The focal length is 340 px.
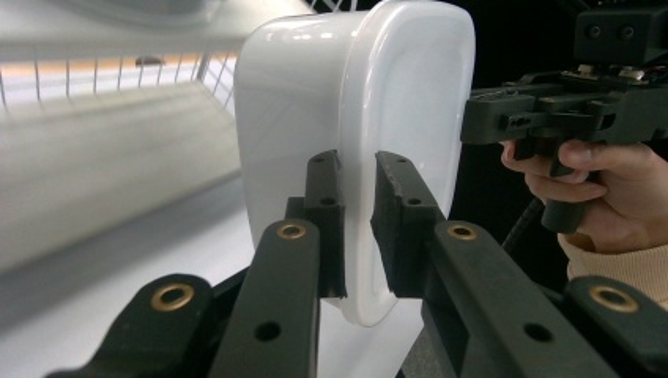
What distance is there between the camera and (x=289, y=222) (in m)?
0.079

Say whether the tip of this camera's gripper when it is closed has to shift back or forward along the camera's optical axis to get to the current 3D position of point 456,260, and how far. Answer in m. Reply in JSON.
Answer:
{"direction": "back", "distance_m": 0.041}

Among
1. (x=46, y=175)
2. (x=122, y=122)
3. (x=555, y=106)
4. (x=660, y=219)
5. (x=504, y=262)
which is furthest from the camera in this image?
(x=122, y=122)

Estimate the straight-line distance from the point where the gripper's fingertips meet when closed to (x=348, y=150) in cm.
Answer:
1.6

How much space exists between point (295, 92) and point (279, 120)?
0.053 ft

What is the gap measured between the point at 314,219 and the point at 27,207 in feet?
1.049

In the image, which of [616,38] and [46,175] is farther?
[46,175]

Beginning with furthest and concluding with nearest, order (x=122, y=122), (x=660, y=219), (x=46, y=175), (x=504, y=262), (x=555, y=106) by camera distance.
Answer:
(x=122, y=122) → (x=46, y=175) → (x=660, y=219) → (x=555, y=106) → (x=504, y=262)

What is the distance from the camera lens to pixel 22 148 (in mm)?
308

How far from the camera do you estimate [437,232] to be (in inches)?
3.00

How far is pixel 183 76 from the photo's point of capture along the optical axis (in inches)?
19.39

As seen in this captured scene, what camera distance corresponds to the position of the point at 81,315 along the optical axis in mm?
268

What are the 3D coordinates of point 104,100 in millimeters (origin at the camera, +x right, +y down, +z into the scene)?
(-262, -102, 387)

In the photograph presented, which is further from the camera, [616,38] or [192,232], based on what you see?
[192,232]

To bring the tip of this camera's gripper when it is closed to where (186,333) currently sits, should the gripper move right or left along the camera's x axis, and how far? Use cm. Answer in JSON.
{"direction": "left", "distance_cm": 2.7}

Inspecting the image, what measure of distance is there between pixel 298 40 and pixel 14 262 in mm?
279

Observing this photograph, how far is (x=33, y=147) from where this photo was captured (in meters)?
0.314

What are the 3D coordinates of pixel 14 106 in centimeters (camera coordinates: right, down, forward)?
(-30.9, -8.0, 32.8)

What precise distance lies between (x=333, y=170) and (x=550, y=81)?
0.229 metres

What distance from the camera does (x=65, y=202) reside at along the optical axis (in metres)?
0.299

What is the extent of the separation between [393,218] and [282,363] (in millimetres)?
50

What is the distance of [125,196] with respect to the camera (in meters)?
0.332

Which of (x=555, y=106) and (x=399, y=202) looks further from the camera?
(x=555, y=106)

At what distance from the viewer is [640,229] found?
0.249 meters

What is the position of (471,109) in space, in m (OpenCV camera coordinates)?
(0.077, -0.045, 0.191)

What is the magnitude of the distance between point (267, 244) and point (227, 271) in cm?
30.8

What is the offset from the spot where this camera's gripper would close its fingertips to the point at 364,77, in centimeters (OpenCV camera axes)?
(0.6, -3.3, 0.8)
